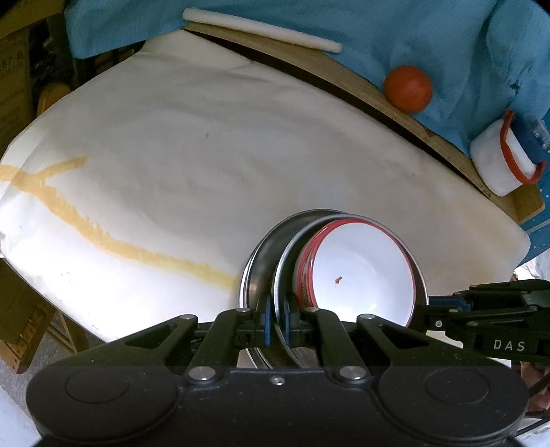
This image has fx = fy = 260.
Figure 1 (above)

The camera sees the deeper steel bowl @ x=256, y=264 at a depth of 183 mm.
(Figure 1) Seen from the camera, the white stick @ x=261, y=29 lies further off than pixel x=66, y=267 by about 116 mm.
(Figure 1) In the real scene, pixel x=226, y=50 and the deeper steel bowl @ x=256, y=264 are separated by 313 mm, point to point.
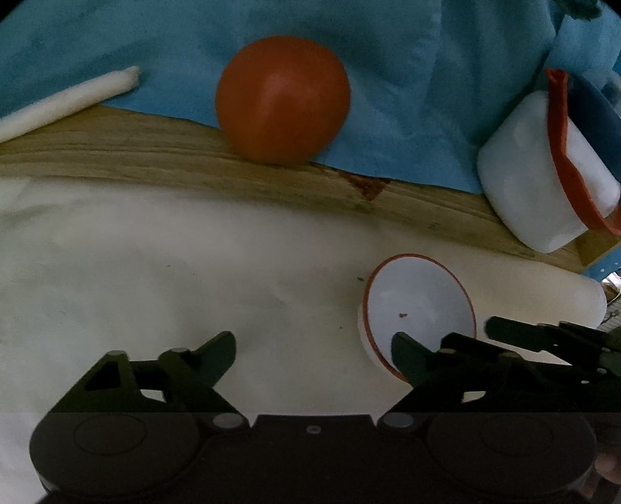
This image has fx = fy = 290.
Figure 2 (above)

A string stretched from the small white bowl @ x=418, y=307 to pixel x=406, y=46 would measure 177 mm.
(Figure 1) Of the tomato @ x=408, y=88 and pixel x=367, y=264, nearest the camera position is pixel x=367, y=264.
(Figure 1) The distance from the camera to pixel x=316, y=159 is 289 mm.
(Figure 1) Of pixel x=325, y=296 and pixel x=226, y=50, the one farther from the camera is pixel x=226, y=50.
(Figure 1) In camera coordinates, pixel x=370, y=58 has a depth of 302 mm.
